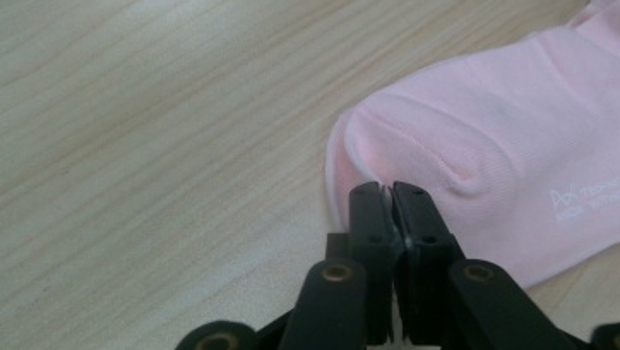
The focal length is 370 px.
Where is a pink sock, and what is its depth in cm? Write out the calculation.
Pixel: (547, 131)
Endpoints: (500, 48), (592, 255)
Size in pixels = √((592 - 500)² + (255 - 48)²) = 227 px
Real size ≈ 7.8 cm
Depth = focal length · real size / size in pixels = 370 · 7.8 / 227 = 12.7 cm
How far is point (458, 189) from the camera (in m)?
0.102
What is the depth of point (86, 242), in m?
0.108
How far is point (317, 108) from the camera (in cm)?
13.1
